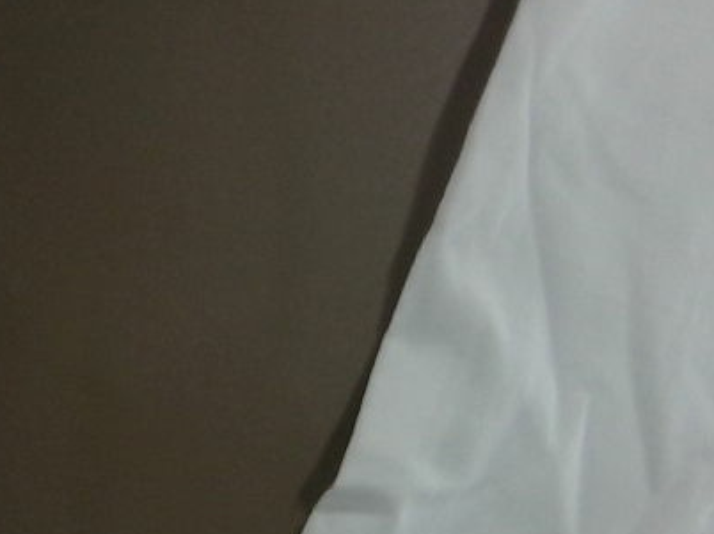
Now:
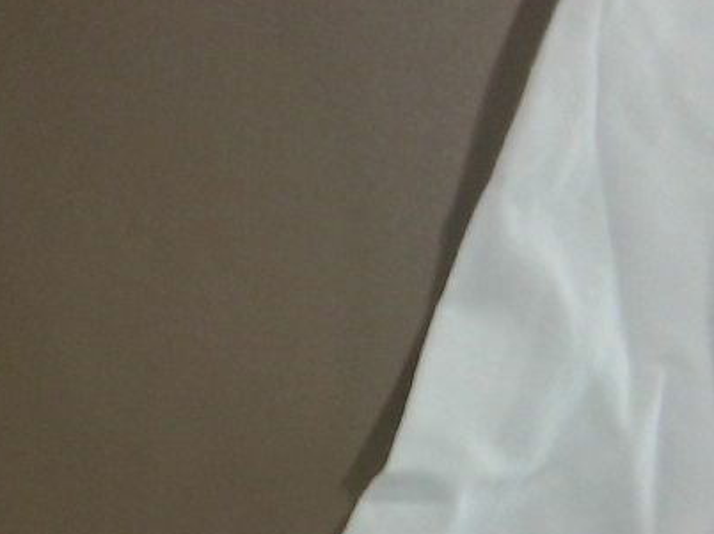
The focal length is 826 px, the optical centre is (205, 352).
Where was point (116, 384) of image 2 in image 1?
[95, 415]
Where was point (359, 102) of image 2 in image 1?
[314, 157]
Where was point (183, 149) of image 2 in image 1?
[155, 202]
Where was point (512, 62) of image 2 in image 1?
[452, 120]
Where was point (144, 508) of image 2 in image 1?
[121, 527]
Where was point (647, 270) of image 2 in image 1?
[572, 306]
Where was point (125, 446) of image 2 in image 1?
[103, 471]
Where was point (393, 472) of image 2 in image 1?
[341, 488]
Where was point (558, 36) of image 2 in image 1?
[494, 95]
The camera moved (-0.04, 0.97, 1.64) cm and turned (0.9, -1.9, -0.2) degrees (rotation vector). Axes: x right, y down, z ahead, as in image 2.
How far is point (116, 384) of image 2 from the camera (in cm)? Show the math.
Same point in image 1: (95, 415)
Lens distortion: small
With the camera's turn undone = (95, 415) rotated by (-0.9, 1.9, 0.2) degrees = (122, 427)
Disparity in y = 427 - 384 = 43 px
Pixels from centre = 427 - 352 = 75 px
Depth = (focal length * move down - pixels from centre * move ahead) / disparity = (826 * 0.97 - 75 * 1.64) / 43 = (801.22 - 123) / 43 = 678.22 / 43 = 15.8 cm
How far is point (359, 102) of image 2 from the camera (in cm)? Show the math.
Same point in image 1: (314, 157)
Lens distortion: small
With the camera's turn undone = (314, 157) rotated by (-0.9, 1.9, 0.2) degrees = (342, 170)
Disparity in y = 170 - 102 = 68 px
Pixels from centre = 170 - 352 = -182 px
Depth = (focal length * move down - pixels from centre * move ahead) / disparity = (826 * 0.97 - (-182) * 1.64) / 68 = (801.22 - (-298.48)) / 68 = 1099.7 / 68 = 16.2 cm
